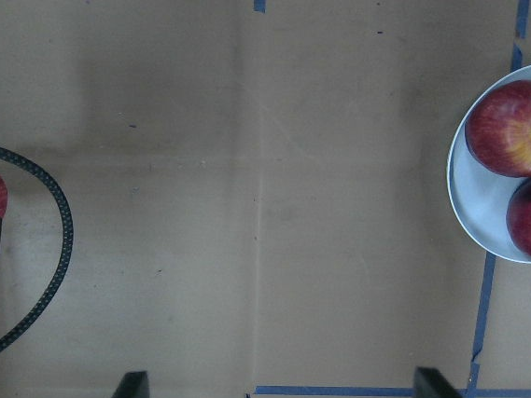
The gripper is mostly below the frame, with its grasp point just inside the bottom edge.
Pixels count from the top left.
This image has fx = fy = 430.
**Question:** Along the line the hand is pointing, how far ahead of the fingertips does the plate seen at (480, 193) lie?
A. 257 mm
B. 25 mm
C. 55 mm
D. 119 mm
**Answer:** A

**Question:** The apple seen at (504, 125): how far in front of the fingers, along the direction the hand points?
A. 188 mm
B. 101 mm
**Answer:** A

**Question:** teleop check: sideways distance from claw to the apple seen at (504, 125)?
A. 189 mm to the left
B. 189 mm to the right
**Answer:** B

**Question:** Along the gripper's own up/down axis, how far is the apple seen at (504, 125) from the gripper's pointing line?
A. 119 mm down
B. 119 mm up
**Answer:** B

**Question:** to point at the plate how must the gripper move in left right and up down
A. 210 mm to the left and 64 mm up
B. 210 mm to the right and 64 mm down
C. 210 mm to the right and 64 mm up
D. 210 mm to the left and 64 mm down
**Answer:** C

